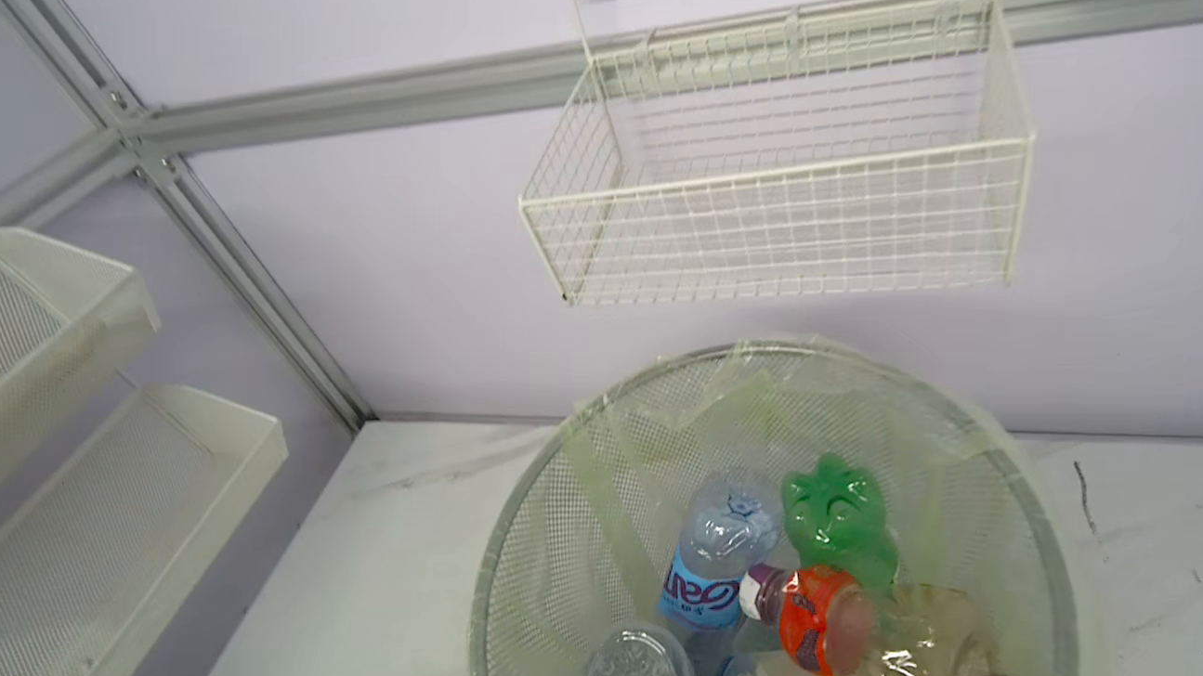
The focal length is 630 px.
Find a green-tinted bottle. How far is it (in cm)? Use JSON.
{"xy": [834, 516], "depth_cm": 37.2}
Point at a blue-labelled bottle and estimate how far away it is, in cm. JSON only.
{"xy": [709, 570], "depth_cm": 40.3}
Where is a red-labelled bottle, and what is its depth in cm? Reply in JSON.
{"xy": [809, 623], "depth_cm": 34.3}
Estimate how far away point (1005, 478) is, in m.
0.285
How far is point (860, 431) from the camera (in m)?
0.362
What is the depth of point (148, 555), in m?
0.590
